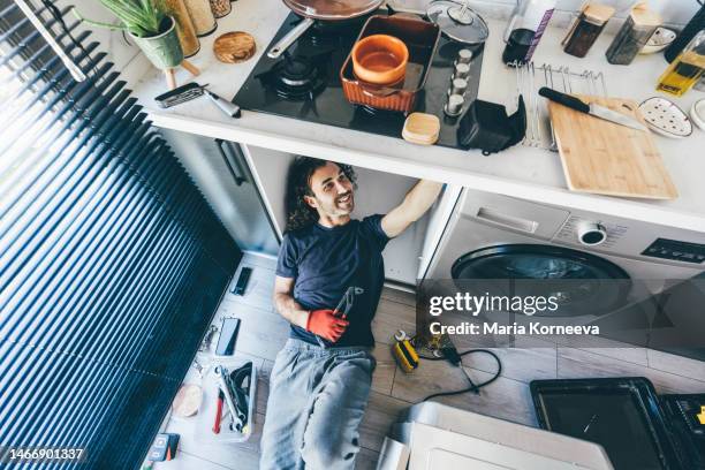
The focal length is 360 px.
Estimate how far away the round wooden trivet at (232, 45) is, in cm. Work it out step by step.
Edges: (212, 47), (256, 47)
Physical span across the view ≈ 13.5 cm
Apparent span = 256 - 212 = 44 px
Distance from the camera = focal length × physical span / apparent span = 360 × 13.5 / 44 = 110.5 cm
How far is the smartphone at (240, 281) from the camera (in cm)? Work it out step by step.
Edges: (249, 267), (236, 295)
Physical span across the view ≈ 16.0 cm
Apparent span = √((249 - 236)² + (295 - 267)²) = 31 px
Distance from the camera = focal length × physical span / apparent span = 360 × 16.0 / 31 = 185.8 cm
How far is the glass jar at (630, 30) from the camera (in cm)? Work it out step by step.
Edges: (651, 7), (609, 63)
Physical span across the view ≈ 19.2 cm
Apparent span = √((651 - 609)² + (63 - 7)²) = 70 px
Distance from the camera = focal length × physical span / apparent span = 360 × 19.2 / 70 = 98.7 cm
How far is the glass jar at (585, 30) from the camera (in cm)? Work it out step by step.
Edges: (603, 4), (569, 54)
Physical span across the view ≈ 17.4 cm
Apparent span = √((603 - 569)² + (54 - 4)²) = 60 px
Distance from the camera = focal length × physical span / apparent span = 360 × 17.4 / 60 = 104.4 cm
